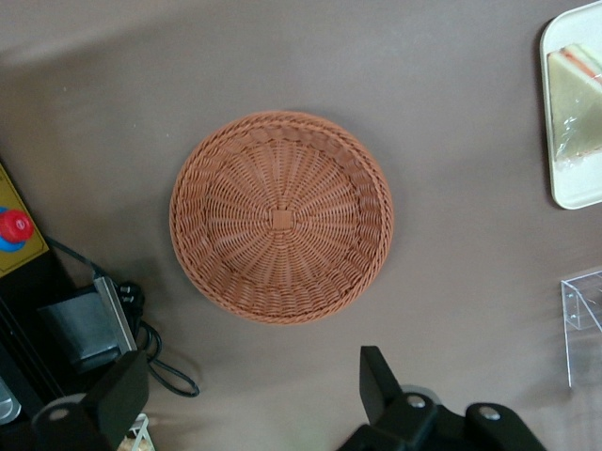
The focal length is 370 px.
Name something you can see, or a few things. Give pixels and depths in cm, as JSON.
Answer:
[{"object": "sandwich", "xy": [576, 103], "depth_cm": 48.9}]

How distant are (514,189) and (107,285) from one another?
1.917ft

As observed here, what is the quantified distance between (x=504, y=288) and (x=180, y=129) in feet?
1.792

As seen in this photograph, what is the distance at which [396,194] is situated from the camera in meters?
0.526

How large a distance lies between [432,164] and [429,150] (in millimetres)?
21

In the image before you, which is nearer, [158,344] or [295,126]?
[295,126]

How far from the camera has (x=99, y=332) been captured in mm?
510

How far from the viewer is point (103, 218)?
0.523 m

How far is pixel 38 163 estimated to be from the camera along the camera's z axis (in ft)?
1.630

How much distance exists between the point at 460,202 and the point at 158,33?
1.532ft

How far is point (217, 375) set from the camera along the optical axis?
0.614 metres

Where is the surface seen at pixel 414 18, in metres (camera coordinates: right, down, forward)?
(0.139, -0.267, 0.456)

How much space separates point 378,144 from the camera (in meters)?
0.503

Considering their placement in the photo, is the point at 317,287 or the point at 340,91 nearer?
the point at 340,91

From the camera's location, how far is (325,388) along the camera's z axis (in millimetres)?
630

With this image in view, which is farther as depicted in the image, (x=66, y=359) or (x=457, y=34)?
(x=66, y=359)

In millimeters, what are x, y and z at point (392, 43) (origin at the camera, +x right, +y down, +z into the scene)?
(114, -239, 465)

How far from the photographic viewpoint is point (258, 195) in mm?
506
